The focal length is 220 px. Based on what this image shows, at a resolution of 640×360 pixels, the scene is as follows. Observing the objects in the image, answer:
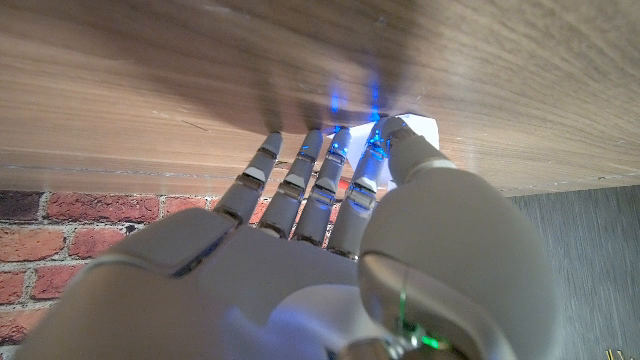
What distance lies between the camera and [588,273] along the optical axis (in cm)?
122.8

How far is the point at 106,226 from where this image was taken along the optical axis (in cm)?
49.4

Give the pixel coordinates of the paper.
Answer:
(420,130)

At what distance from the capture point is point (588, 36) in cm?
9.1

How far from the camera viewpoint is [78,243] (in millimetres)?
474
